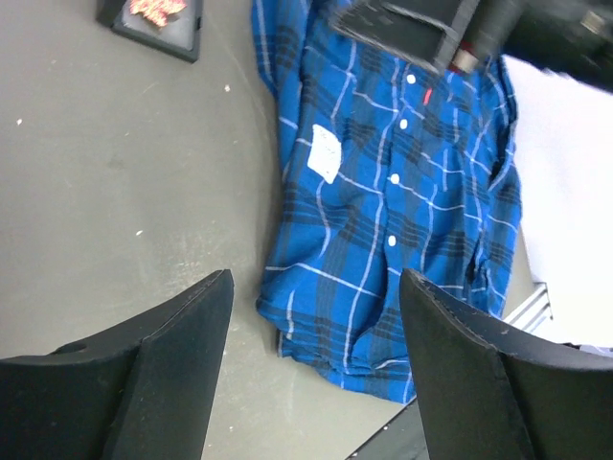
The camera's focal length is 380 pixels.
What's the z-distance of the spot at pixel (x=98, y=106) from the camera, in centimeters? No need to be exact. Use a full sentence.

The range from the camera to the spot at pixel (x=98, y=106) is 28 centimeters.

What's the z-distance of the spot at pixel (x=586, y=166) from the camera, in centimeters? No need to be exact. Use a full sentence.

The range from the camera to the spot at pixel (x=586, y=166) is 66 centimeters.

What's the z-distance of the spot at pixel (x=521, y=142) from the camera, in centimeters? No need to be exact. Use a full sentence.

The range from the camera to the spot at pixel (x=521, y=142) is 72 centimeters.

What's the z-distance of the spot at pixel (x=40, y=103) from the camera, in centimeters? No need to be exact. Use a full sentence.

The range from the camera to the spot at pixel (x=40, y=103) is 26 centimeters.

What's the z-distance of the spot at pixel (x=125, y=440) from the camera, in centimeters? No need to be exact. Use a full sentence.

The range from the camera to the spot at pixel (x=125, y=440) is 7 centimeters.

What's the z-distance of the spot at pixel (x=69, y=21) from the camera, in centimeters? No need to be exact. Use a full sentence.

The range from the camera to the spot at pixel (x=69, y=21) is 28 centimeters.

